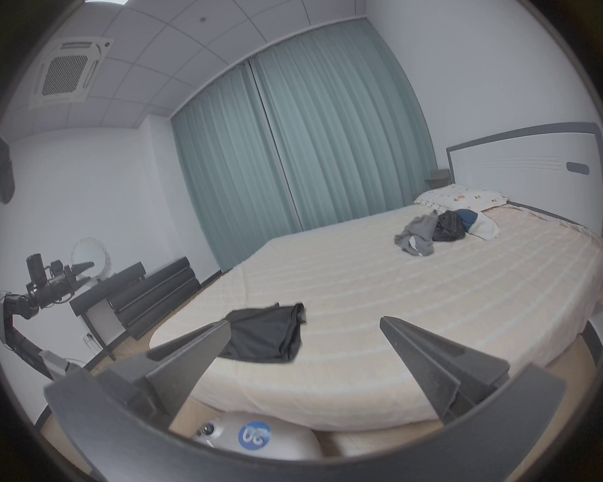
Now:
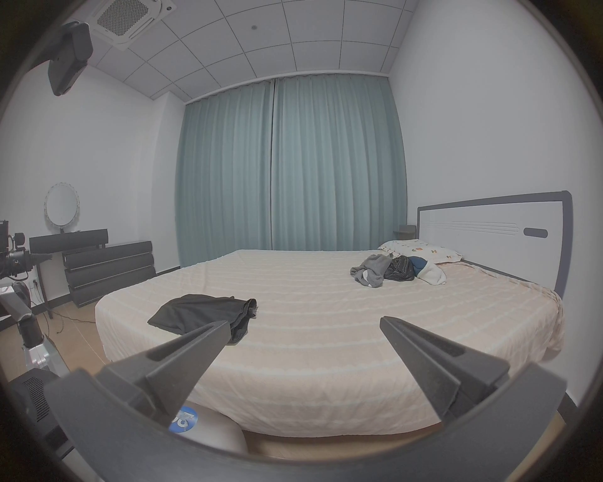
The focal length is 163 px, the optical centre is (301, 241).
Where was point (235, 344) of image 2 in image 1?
[292, 362]
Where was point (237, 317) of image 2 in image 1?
[287, 330]
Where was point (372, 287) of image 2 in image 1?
[423, 256]
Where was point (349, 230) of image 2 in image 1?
[377, 189]
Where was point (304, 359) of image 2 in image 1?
[369, 368]
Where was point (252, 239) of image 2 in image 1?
[280, 226]
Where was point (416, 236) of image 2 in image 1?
[452, 181]
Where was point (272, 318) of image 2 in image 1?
[324, 320]
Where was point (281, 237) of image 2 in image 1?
[309, 216]
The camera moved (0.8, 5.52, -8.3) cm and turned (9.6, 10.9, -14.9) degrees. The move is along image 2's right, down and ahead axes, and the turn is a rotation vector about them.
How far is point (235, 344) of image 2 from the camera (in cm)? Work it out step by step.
Same point in image 1: (292, 362)
Lens distortion: too large to triangulate
Depth ≈ 34.1 cm
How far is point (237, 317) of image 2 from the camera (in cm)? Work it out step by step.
Same point in image 1: (287, 330)
Lens distortion: too large to triangulate
Depth ≈ 43.5 cm
